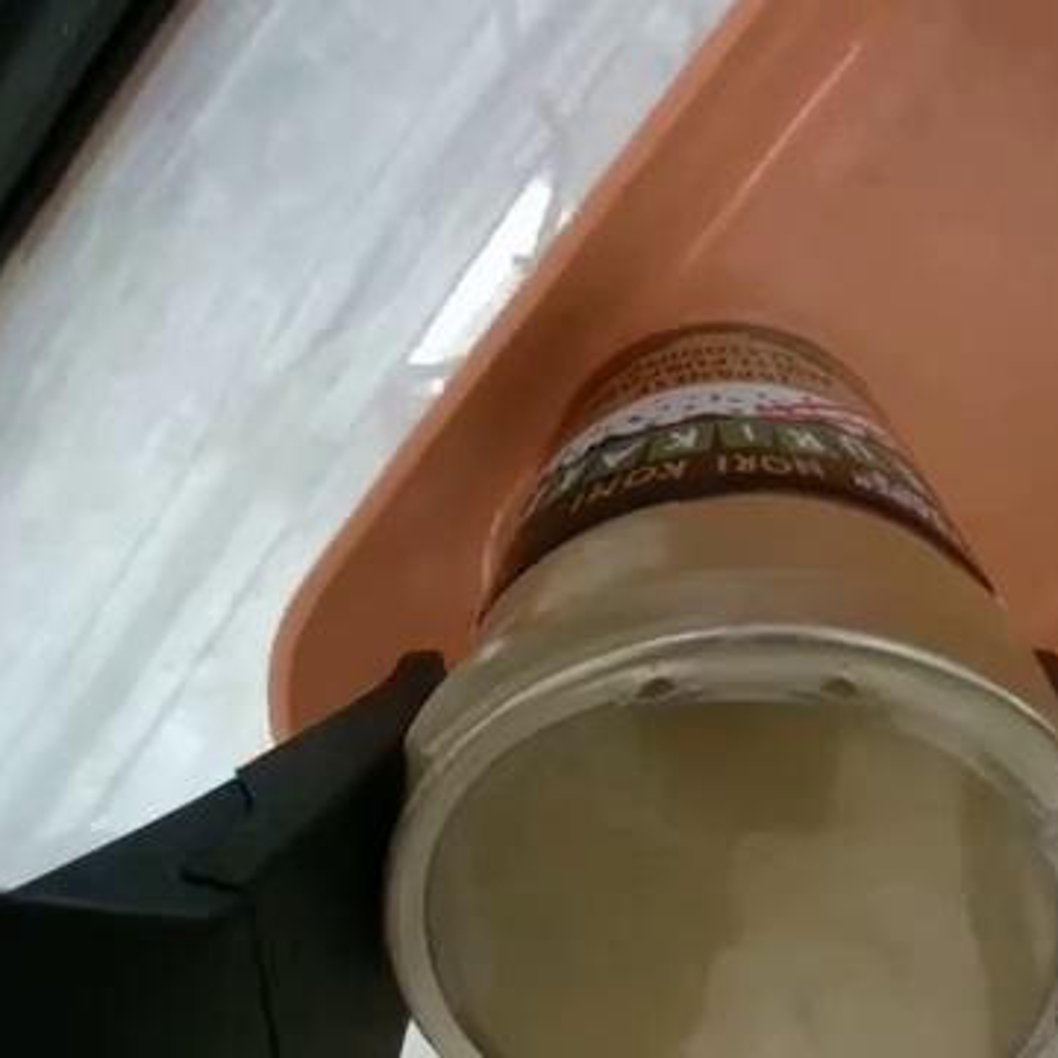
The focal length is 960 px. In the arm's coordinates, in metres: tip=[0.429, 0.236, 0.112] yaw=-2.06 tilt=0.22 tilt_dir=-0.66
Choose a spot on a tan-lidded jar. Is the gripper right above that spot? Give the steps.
Tan-lidded jar: pixel (765, 839)
Going straight down, the gripper lands at: (728, 703)
Gap right in the picture ≈ -0.001 m
Gap up in the picture ≈ 0.000 m
Picture right, in the arm's axes = (cos(yaw), sin(yaw)) = (cos(-2.06), sin(-2.06)) = (-0.470, -0.883)
Picture up, in the arm's axes = (-sin(yaw), cos(yaw)) = (0.883, -0.470)
Move = gap right × picture right + gap up × picture up = -0.001 × (-0.470, -0.883) + 0.000 × (0.883, -0.470) = (0.000, 0.001) m
New position = tip + move = (0.429, 0.236) + (0.000, 0.001) = (0.429, 0.237) m
Distance to move = √(0.000² + 0.001²) = 0.001 m
Lined up (within 0.02 m)? 0.001 < 0.02, so yes
